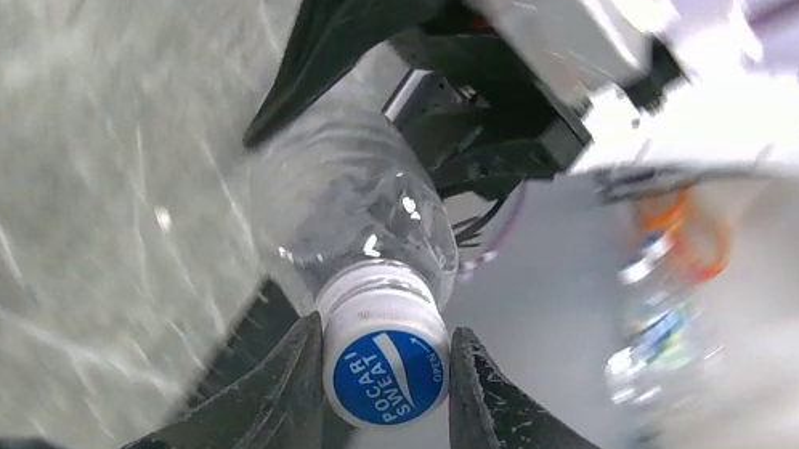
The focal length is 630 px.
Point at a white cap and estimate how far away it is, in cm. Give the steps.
Pixel: (384, 329)
Endpoints: (324, 350), (448, 337)
Span in pixels = √((448 − 324)² + (350 − 337)²) = 125 px
Physical span ≈ 2.8 cm
Depth = focal length × physical span ÷ span in pixels = 630 × 2.8 ÷ 125 = 14.1 cm
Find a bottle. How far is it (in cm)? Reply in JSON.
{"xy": [352, 233], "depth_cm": 20.3}
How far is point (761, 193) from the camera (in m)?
0.864
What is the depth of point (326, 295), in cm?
15.8
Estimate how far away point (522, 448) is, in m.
0.079
